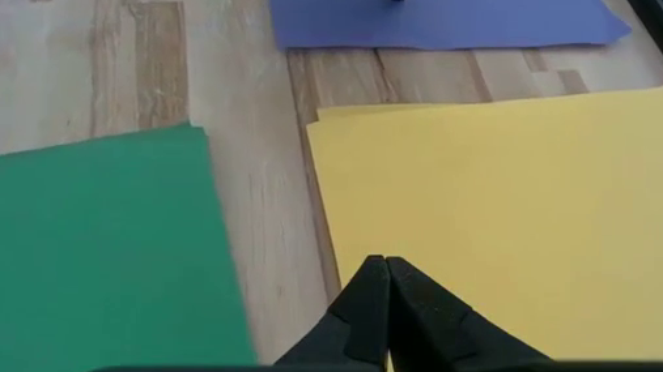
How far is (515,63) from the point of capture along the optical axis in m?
0.342

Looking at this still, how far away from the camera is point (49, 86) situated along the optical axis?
0.931 feet

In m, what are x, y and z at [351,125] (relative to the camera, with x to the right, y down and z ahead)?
(0.014, -0.041, 0.294)

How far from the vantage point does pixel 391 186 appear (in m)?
0.275

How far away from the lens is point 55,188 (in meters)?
0.250

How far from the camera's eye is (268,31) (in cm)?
32.7

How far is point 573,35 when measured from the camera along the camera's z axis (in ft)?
1.200

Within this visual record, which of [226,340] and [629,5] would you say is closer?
[226,340]

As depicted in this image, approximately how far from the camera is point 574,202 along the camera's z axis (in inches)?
11.18

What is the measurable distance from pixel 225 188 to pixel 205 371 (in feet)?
0.767

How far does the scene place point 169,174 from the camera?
0.261 m

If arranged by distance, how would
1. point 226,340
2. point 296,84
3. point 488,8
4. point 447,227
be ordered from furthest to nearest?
1. point 488,8
2. point 296,84
3. point 447,227
4. point 226,340

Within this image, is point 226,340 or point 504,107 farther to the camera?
point 504,107

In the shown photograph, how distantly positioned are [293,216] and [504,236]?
134 mm

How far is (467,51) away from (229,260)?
246mm

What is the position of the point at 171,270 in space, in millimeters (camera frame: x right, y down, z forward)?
(-87, 47, 234)

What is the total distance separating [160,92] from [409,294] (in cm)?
26.0

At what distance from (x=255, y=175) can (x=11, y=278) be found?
0.138 meters

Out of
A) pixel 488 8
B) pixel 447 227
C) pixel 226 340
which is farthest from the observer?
pixel 488 8

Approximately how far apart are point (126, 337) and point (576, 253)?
269 mm

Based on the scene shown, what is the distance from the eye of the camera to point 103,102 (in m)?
0.282

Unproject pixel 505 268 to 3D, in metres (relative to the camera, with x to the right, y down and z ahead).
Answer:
(0.108, 0.051, 0.256)

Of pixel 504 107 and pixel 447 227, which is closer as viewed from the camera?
pixel 447 227
